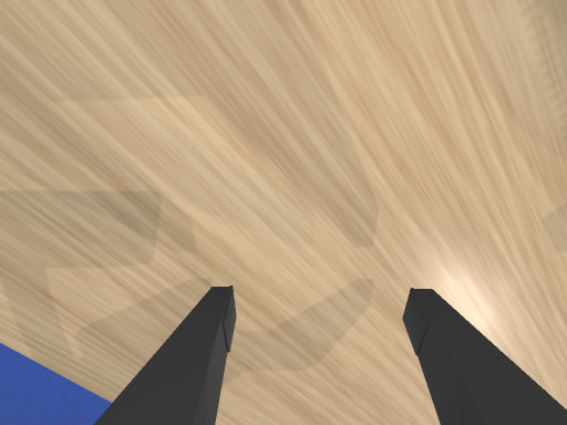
Operator: How far off is the spot at pixel x=134, y=251 from whoever took this picture? (in m) Format: JSON
Robot: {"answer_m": 0.114}
Operator: So how far away from us is the spot at pixel x=501, y=41 in this picture? (in m) Format: JSON
Robot: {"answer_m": 0.081}
Operator: I'd like the distance from the camera to the spot at pixel x=296, y=41. (in m) Format: JSON
Robot: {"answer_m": 0.081}
Operator: The spot at pixel x=425, y=24 is how far from the camera? (in m) Format: JSON
Robot: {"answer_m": 0.080}
Operator: Give me the range from the camera to the spot at pixel x=40, y=104. (in m) Format: JSON
Robot: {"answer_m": 0.089}
Operator: Guess how far the spot at pixel x=64, y=103 is from the lens. (in m) Format: JSON
Robot: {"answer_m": 0.089}
